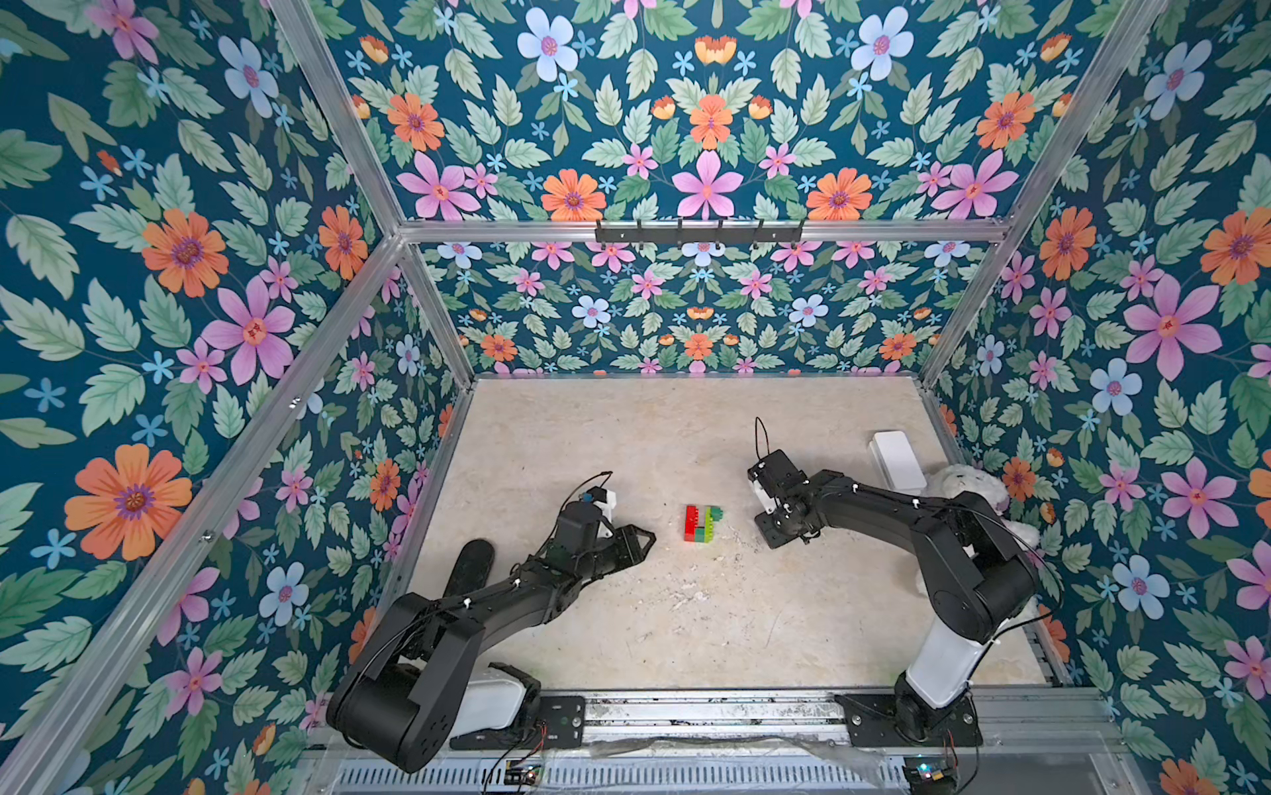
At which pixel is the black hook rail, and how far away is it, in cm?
(602, 235), 93.1 cm
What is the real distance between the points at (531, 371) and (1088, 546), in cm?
119.3
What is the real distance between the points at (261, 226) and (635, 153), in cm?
56.6
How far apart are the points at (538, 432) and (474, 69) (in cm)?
68.1
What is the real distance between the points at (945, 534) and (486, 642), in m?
0.493
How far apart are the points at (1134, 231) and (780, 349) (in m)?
0.649
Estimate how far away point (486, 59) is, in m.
0.737
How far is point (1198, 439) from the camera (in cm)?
63.6
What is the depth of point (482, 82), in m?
0.762
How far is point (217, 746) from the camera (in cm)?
60.2
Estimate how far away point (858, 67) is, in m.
0.750
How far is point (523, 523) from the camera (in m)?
0.966
